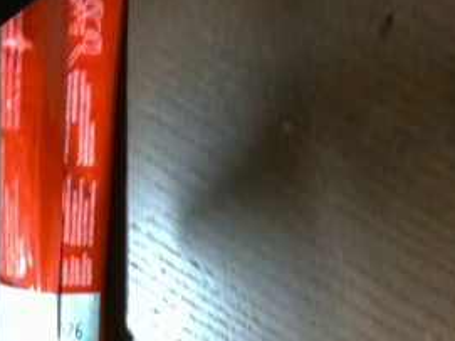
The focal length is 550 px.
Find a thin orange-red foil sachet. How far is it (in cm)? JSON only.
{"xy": [64, 41], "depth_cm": 13.2}
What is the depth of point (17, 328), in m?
0.150
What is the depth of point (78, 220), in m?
0.142
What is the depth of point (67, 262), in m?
0.144
